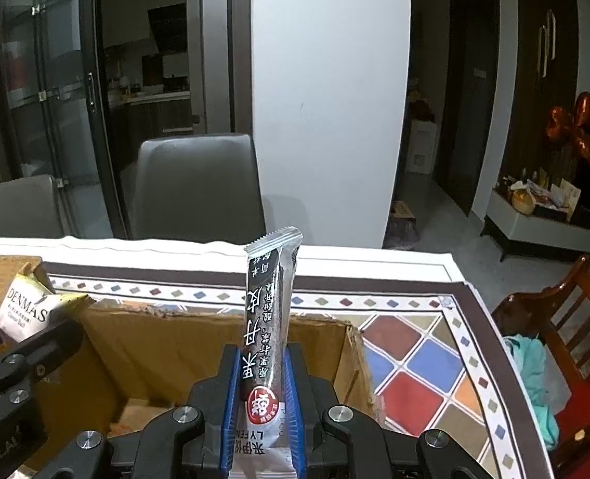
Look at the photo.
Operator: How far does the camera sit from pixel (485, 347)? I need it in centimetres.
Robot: 38.6 centimetres, roughly.
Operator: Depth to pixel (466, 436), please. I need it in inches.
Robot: About 10.7 inches.
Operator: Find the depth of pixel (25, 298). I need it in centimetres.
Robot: I'd say 11.1 centimetres.
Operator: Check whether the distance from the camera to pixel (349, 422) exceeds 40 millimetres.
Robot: yes
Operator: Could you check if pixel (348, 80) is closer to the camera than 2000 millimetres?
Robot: yes
